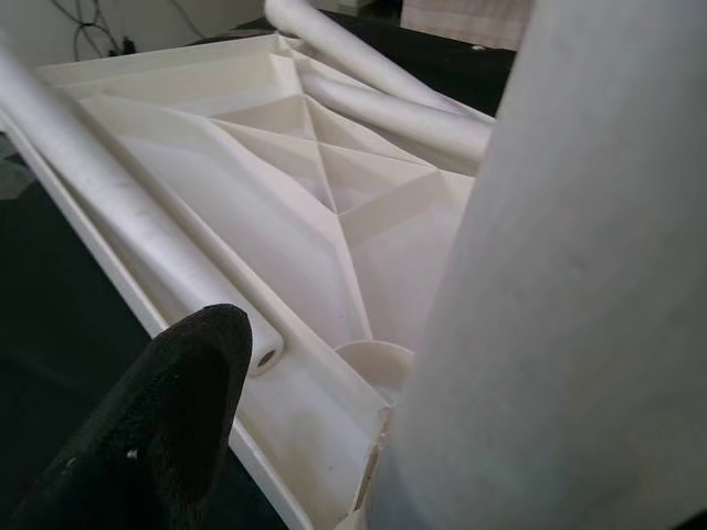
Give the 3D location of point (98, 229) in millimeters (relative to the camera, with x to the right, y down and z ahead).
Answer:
(-133, -17, 233)

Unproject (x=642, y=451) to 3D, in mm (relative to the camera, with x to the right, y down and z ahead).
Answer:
(39, 26, 61)

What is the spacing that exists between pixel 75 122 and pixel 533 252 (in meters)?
0.29

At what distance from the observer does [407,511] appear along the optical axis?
7.6 centimetres

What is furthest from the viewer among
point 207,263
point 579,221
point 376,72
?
point 376,72

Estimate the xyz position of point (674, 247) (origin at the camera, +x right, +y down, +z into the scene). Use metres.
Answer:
(0.033, -0.001, 0.046)

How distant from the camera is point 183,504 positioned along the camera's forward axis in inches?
2.61

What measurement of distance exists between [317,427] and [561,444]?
0.359 ft

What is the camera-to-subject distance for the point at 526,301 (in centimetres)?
5.7

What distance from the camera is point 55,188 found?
0.812 feet

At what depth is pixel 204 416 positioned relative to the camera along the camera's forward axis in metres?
0.07

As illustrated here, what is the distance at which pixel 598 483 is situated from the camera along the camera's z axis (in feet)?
0.21

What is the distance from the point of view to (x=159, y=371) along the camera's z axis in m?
0.07

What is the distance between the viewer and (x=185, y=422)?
0.07 m

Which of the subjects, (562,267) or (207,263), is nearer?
(562,267)

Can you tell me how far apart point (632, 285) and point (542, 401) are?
0.02 meters

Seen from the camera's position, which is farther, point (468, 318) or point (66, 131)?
point (66, 131)

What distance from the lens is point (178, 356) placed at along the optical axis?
0.07m

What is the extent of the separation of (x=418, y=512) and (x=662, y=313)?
49 mm

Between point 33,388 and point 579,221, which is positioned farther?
point 33,388

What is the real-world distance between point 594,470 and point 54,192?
288mm

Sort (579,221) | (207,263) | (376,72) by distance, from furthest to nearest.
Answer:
(376,72)
(207,263)
(579,221)

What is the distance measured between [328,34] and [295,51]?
3.8cm
